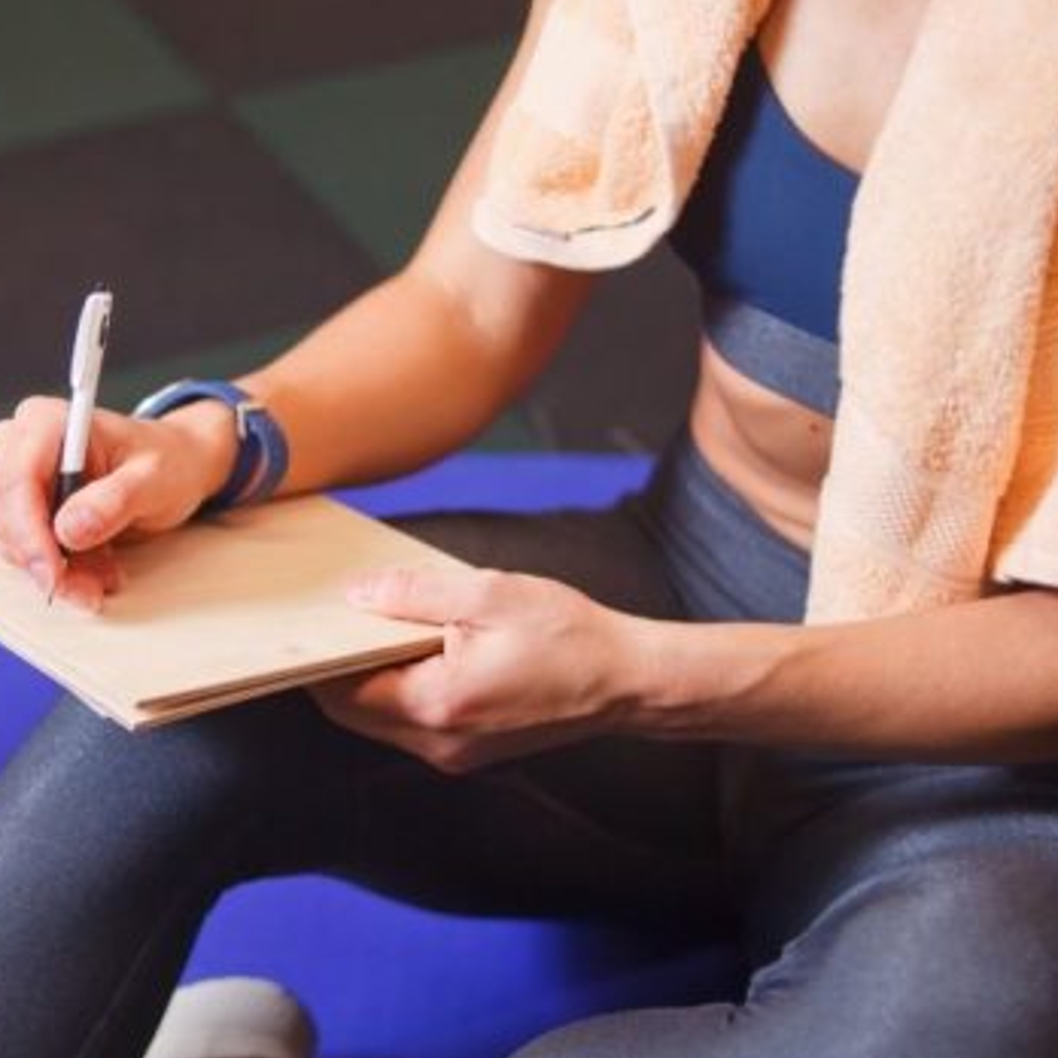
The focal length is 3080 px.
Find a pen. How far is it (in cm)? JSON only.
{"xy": [83, 393], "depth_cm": 110.4}
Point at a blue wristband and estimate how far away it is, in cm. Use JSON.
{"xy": [247, 439], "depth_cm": 118.2}
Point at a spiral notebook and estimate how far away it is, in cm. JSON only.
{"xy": [196, 612], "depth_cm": 110.9}
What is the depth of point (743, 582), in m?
1.226
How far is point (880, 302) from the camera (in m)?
1.091
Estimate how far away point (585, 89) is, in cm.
117.6
